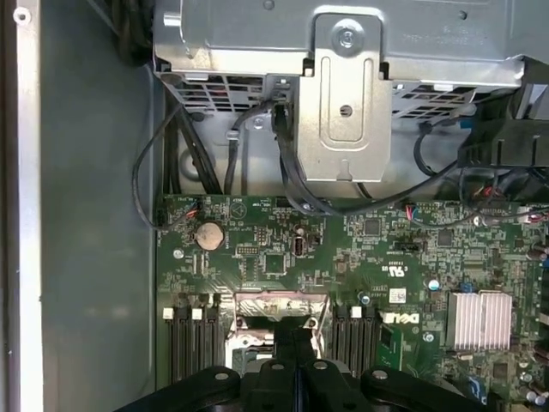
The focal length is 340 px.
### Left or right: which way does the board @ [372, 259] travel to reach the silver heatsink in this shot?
right

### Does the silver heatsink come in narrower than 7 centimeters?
yes

